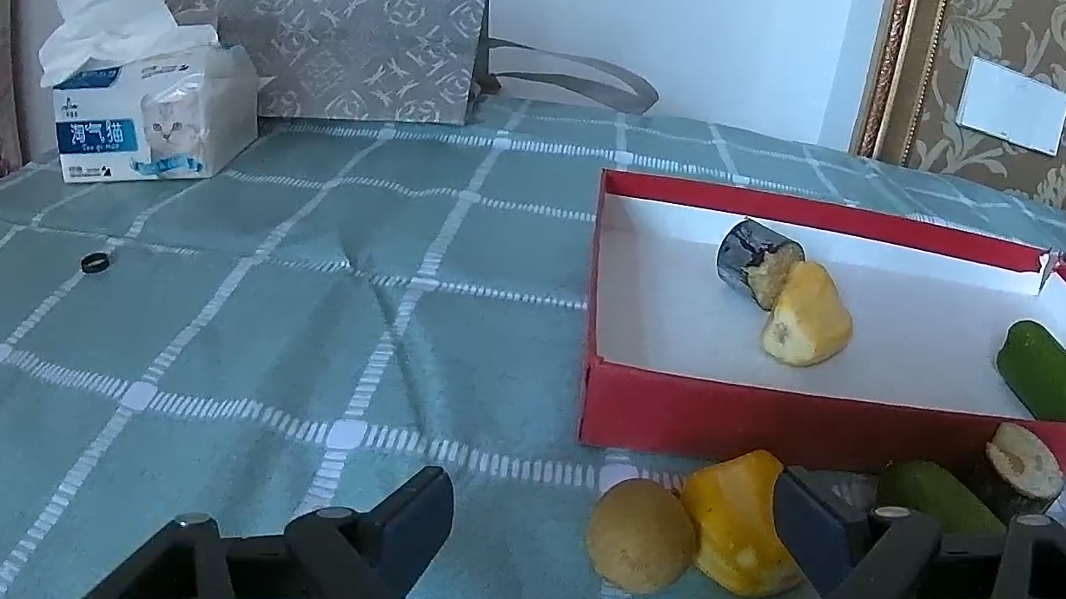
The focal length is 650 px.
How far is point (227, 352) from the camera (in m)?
0.220
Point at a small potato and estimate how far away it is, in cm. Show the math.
Location: (643, 541)
Edges: (607, 490), (670, 584)
Apparent size = sqrt((670 - 607)**2 + (584 - 490)**2) = 113 px
Physical size ~ 3.0 cm
Distance from the camera = focal length * physical size / apparent size = 650 * 3.0 / 113 = 17.3 cm
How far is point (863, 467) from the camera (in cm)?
21.7
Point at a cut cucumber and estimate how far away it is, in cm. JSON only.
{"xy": [1038, 368], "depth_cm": 26.2}
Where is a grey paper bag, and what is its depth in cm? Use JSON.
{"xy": [348, 39], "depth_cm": 43.7}
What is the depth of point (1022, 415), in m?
0.265
